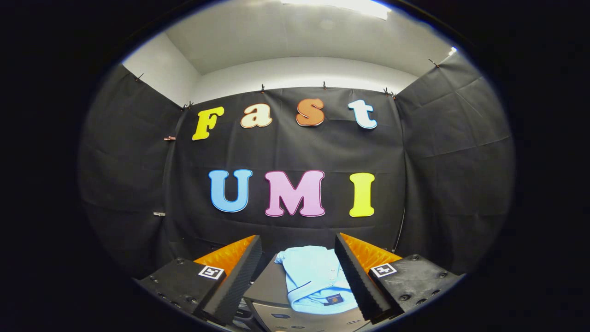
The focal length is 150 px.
What's the camera depth reading for the clothes located at (313, 279)?
A) 580 mm
B) 279 mm
B) 279 mm
What's the range from the camera to pixel (401, 154)?
A) 232 mm
B) 886 mm
C) 567 mm
D) 363 mm
B) 886 mm
Say how far pixel (172, 179) is from the clothes located at (313, 279).
A) 2324 mm
B) 4278 mm
C) 1263 mm
C) 1263 mm
Can you measure pixel (230, 75) to pixel (327, 68)?
A) 1918 mm
B) 1127 mm
B) 1127 mm
depth from camera for pixel (412, 169)
A) 442 mm
B) 1544 mm
C) 826 mm
D) 2888 mm
C) 826 mm
depth check: pixel (189, 118) vs pixel (230, 75), which is farther
A) pixel (230, 75)
B) pixel (189, 118)
A) pixel (230, 75)
If you measured straight from pixel (412, 169) to pixel (401, 154) with a ruler, what would you get?
A) 152 mm
B) 285 mm
C) 536 mm
D) 1007 mm
A) 152 mm
How far does the camera sit from pixel (327, 68)?
A) 1222 mm
B) 2554 mm
C) 5335 mm
A) 1222 mm
